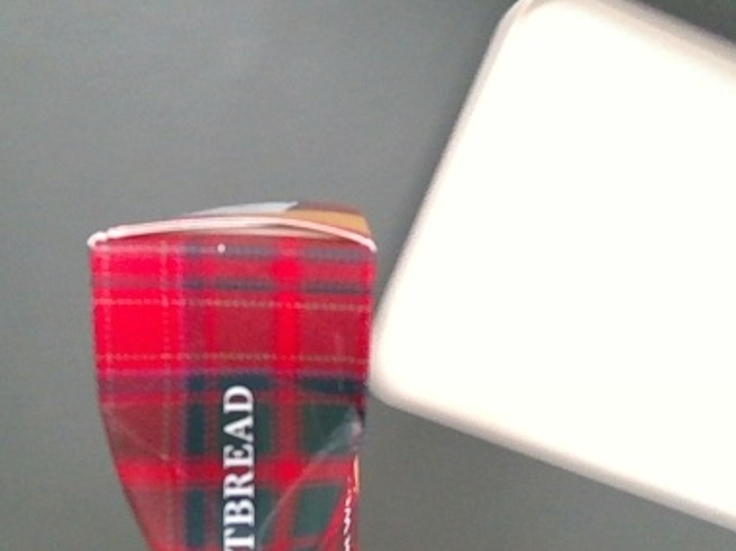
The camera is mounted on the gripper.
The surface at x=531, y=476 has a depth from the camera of 515 mm.
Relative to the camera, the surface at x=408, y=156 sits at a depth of 468 mm.
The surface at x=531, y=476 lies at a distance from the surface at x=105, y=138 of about 353 mm.
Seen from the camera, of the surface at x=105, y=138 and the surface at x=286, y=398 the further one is the surface at x=105, y=138.
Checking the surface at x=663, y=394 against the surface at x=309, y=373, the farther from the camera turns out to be the surface at x=663, y=394.
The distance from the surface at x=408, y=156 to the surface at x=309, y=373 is 367 mm.
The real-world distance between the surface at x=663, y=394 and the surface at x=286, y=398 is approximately 454 mm.
